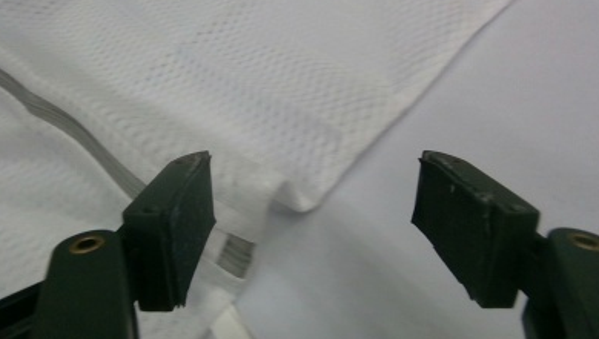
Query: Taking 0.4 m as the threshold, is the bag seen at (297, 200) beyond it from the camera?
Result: no
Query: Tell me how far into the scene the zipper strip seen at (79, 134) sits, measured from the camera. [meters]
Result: 0.19 m
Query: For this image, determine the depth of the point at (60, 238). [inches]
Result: 6 in
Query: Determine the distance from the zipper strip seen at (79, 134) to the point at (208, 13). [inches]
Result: 5 in
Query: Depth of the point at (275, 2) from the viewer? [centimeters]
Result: 24 cm
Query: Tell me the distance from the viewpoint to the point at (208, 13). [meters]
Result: 0.24 m
